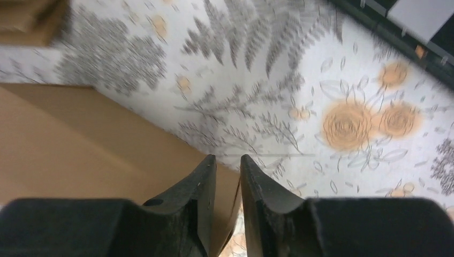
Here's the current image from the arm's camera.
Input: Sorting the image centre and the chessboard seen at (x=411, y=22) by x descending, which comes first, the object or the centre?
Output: the object
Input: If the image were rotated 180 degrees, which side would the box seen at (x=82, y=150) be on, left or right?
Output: right
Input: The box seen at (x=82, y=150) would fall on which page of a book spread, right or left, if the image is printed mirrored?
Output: right
